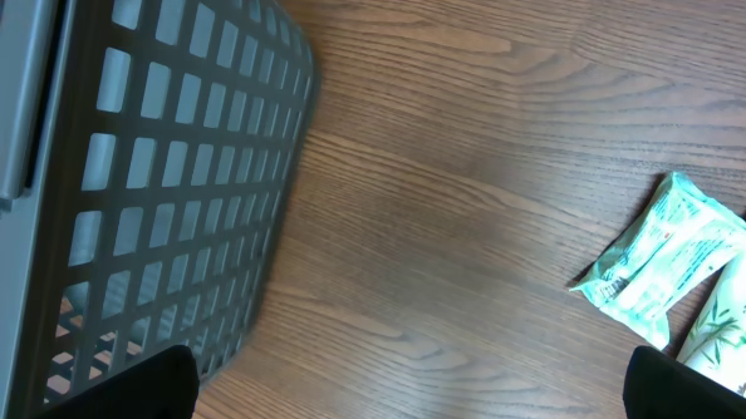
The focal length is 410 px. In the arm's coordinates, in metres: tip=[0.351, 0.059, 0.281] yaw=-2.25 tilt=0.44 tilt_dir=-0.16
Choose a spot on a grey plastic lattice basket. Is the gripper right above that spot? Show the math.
Grey plastic lattice basket: at (143, 217)
Spot straight below the gripper: (472, 238)
Offset right in the picture ≈ -0.161 m
Offset up in the picture ≈ 0.027 m
Picture right, in the arm's axes = (cos(yaw), sin(yaw)) = (cos(-2.25), sin(-2.25)) = (-0.628, -0.778)
Picture up, in the arm's axes = (-sin(yaw), cos(yaw)) = (0.778, -0.628)
Move = offset right · picture right + offset up · picture up = -0.161 · (-0.628, -0.778) + 0.027 · (0.778, -0.628) = (0.122, 0.108) m
Target = tip + move = (0.351, 0.059) + (0.122, 0.108) = (0.473, 0.167) m
Distance to move = √(0.122² + 0.108²) = 0.163 m
Lined up (within 0.02 m)? 0.163 ≥ 0.02, so no
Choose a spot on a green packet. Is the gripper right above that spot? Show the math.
Green packet: at (687, 235)
Spot straight below the gripper: (472, 238)
Offset right in the picture ≈ 0.163 m
Offset up in the picture ≈ 0.012 m
Picture right, in the arm's axes = (cos(yaw), sin(yaw)) = (cos(-2.25), sin(-2.25)) = (-0.628, -0.778)
Picture up, in the arm's axes = (-sin(yaw), cos(yaw)) = (0.778, -0.628)
Move = offset right · picture right + offset up · picture up = 0.163 · (-0.628, -0.778) + 0.012 · (0.778, -0.628) = (-0.093, -0.134) m
Target = tip + move = (0.351, 0.059) + (-0.093, -0.134) = (0.258, -0.075) m
Distance to move = √((-0.093)² + (-0.134)²) = 0.163 m
Lined up (within 0.02 m)? 0.163 ≥ 0.02, so no
